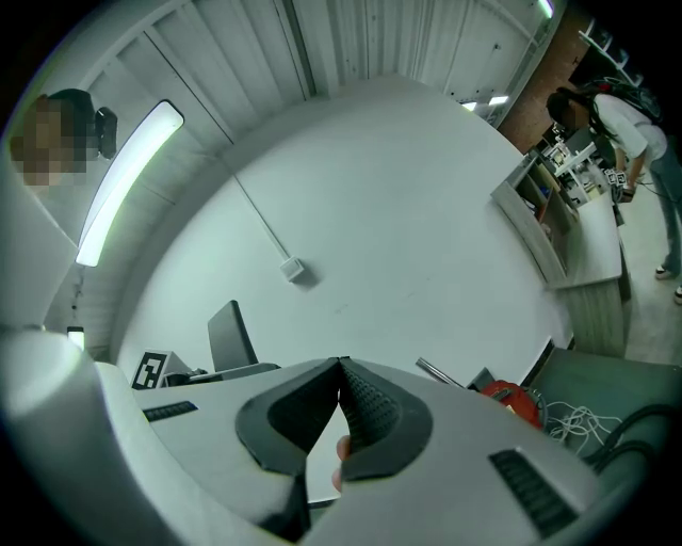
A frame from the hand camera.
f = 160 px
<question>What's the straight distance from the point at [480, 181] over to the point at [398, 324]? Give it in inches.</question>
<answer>38.6</answer>
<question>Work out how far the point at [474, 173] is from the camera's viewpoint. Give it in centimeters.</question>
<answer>72.9</answer>
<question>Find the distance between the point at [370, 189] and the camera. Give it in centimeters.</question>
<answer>76.8</answer>
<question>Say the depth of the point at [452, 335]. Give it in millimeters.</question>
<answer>602</answer>
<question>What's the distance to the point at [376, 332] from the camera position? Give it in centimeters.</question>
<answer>64.6</answer>
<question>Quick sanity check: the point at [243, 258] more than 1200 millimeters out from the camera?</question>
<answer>no</answer>
